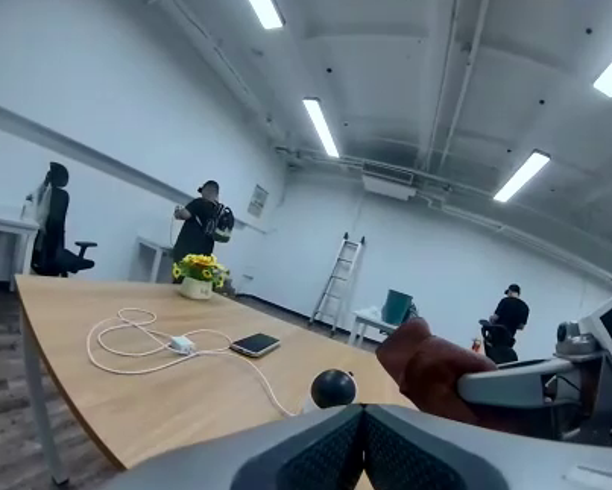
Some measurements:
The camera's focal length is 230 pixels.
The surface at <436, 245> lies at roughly 379 cm from the camera.
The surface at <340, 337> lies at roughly 363 cm from the camera.
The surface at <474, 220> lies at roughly 343 cm from the camera.
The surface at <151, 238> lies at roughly 286 cm from the camera.
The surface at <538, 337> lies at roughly 262 cm from the camera.
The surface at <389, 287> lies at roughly 389 cm from the camera.
